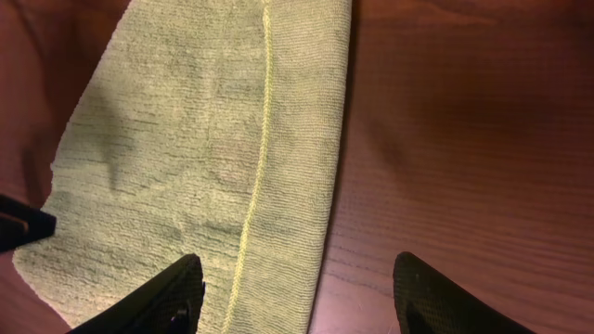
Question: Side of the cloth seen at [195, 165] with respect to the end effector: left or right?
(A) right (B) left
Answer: B

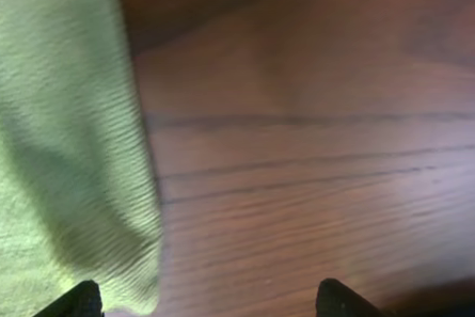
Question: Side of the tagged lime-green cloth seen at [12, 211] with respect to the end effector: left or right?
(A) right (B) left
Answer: B

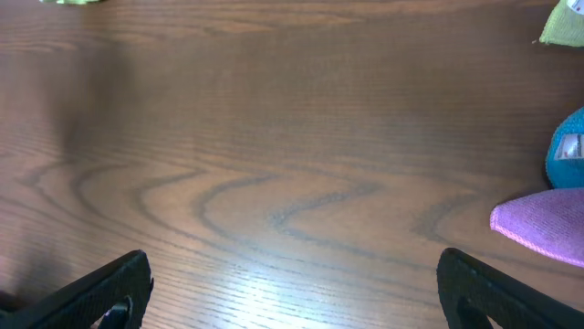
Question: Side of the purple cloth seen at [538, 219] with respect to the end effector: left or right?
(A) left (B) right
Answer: B

